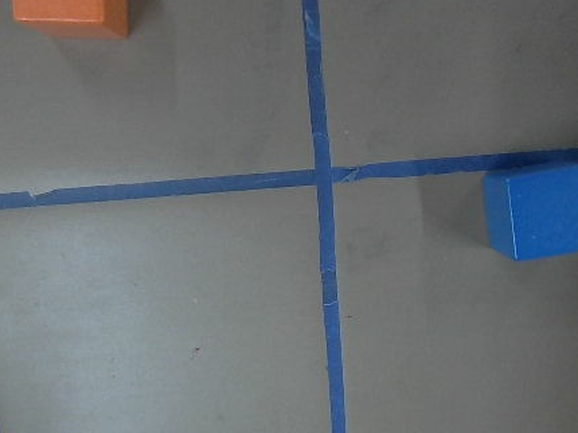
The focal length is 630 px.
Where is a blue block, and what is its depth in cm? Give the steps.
Location: (542, 215)
Endpoints: (536, 165), (547, 256)
Apparent span = sqrt((547 - 536)**2 + (256 - 165)**2) = 92 px
Physical span ~ 5.2 cm
Distance from the camera = focal length * physical span / apparent span = 630 * 5.2 / 92 = 35.6 cm
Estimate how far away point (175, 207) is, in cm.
40.2
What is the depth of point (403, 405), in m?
0.433
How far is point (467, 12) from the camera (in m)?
0.374
